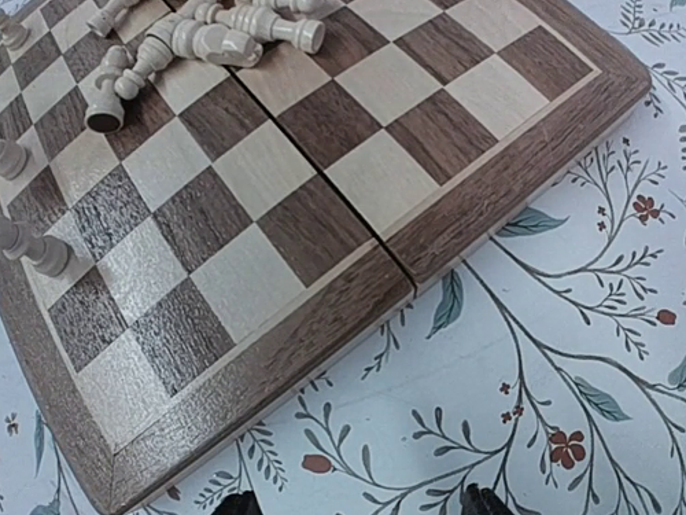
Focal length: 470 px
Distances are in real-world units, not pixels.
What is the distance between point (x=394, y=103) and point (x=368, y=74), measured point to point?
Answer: 1.7 cm
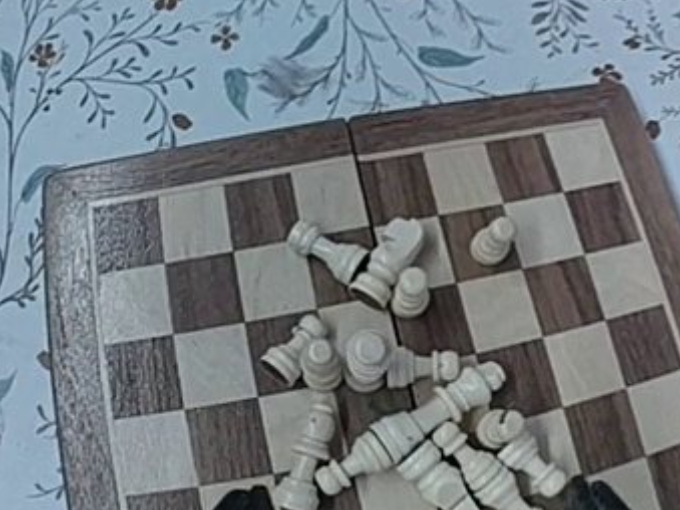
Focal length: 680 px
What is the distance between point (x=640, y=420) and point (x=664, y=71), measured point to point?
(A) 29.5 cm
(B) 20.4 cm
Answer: B
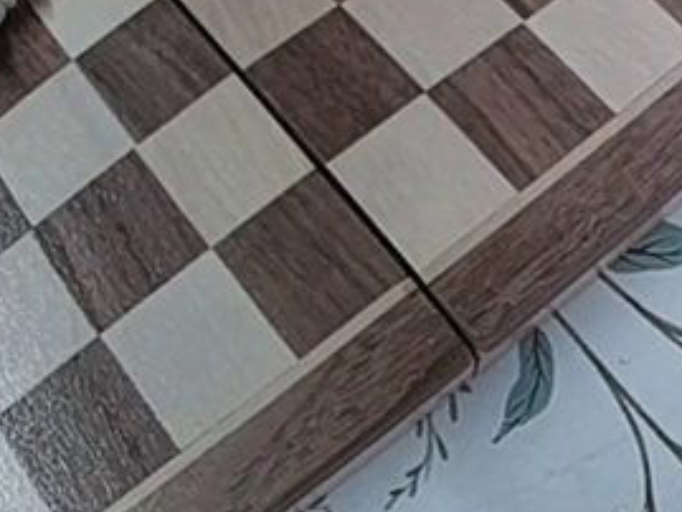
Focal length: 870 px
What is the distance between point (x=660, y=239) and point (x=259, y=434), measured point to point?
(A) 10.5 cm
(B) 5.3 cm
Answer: A
